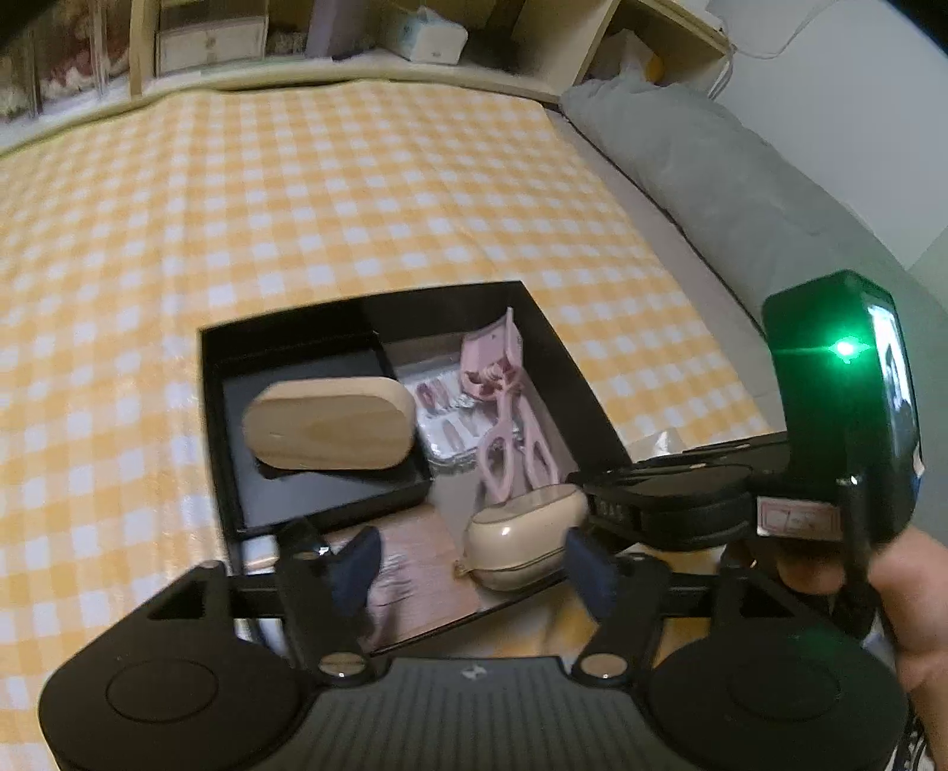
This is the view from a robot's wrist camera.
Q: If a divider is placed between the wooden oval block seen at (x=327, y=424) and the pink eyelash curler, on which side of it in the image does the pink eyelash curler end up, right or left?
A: right
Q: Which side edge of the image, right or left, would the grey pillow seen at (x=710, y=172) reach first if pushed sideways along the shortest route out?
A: right
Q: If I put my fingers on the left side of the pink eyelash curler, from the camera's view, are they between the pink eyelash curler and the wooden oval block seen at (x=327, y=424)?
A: yes
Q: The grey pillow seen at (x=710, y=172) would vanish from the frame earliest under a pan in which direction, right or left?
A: left
